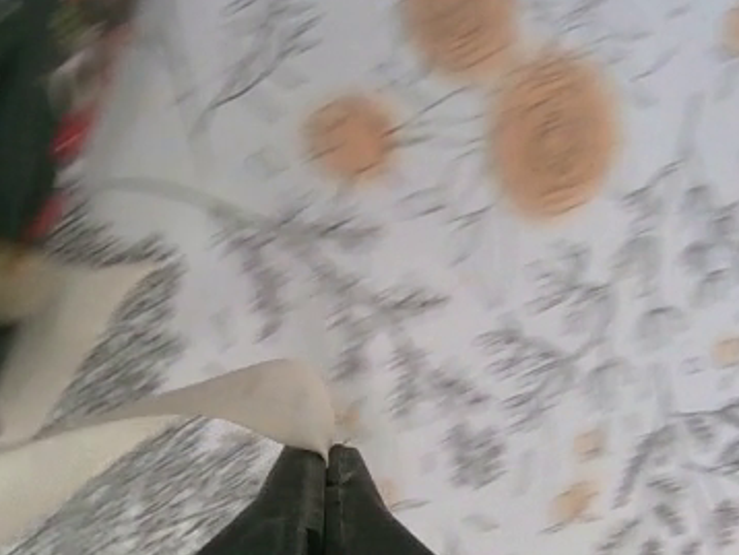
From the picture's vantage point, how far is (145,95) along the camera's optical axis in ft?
0.551

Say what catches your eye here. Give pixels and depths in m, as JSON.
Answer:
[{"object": "ribbon", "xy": [79, 477], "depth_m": 0.176}]

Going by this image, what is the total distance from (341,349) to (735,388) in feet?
0.455

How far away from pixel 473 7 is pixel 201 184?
0.076m

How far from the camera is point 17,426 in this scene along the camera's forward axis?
16.8cm

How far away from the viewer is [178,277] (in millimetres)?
178

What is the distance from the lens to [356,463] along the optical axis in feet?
0.424

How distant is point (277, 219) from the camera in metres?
0.185

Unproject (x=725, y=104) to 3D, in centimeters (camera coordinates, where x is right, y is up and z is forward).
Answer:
(9.8, 4.7, 23.4)

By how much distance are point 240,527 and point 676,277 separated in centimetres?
17.9

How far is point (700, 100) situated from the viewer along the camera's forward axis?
23.0 cm

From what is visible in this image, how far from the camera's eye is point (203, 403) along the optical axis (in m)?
0.186

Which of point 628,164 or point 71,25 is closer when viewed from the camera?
point 71,25

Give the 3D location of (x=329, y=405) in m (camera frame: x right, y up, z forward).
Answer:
(-0.010, -0.032, 0.200)

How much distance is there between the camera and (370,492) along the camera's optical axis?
0.369ft

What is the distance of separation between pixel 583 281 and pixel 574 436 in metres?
0.046

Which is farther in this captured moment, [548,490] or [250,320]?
[548,490]

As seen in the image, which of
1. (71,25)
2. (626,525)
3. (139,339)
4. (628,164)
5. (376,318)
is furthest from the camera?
(626,525)
